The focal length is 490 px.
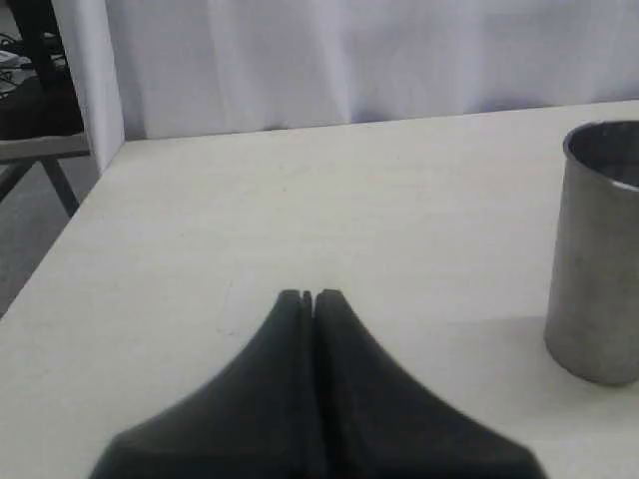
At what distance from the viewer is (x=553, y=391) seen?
0.31 metres

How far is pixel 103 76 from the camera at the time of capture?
0.62 metres

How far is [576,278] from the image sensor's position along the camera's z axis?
0.921 ft

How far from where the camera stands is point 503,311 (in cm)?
36.9

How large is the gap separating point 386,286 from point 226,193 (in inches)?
9.32

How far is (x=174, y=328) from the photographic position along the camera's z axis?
1.262 feet

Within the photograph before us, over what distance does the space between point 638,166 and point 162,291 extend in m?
0.36

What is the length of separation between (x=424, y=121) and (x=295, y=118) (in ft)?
0.59

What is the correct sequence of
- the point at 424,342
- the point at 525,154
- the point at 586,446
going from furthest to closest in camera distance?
the point at 525,154, the point at 424,342, the point at 586,446

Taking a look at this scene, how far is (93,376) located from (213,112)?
416 mm

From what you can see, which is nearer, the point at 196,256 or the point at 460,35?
the point at 196,256

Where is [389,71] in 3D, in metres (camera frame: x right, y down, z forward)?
(0.096, -0.194, 0.655)

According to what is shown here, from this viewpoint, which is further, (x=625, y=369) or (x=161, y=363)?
(x=161, y=363)

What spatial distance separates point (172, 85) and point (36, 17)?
42.6cm

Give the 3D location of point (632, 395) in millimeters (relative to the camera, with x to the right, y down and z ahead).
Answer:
(192, 109, 303)

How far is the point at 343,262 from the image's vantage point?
433mm

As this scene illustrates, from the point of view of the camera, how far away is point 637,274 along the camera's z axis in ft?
0.84

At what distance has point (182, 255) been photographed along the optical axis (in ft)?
1.52

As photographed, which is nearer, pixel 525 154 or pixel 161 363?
pixel 161 363

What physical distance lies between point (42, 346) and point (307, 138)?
0.40 meters

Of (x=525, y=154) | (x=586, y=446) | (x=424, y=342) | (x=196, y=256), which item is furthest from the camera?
(x=525, y=154)

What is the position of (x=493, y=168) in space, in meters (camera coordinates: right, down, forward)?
(0.195, -0.054, 0.547)

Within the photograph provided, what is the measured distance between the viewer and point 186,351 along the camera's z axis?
36.4 cm
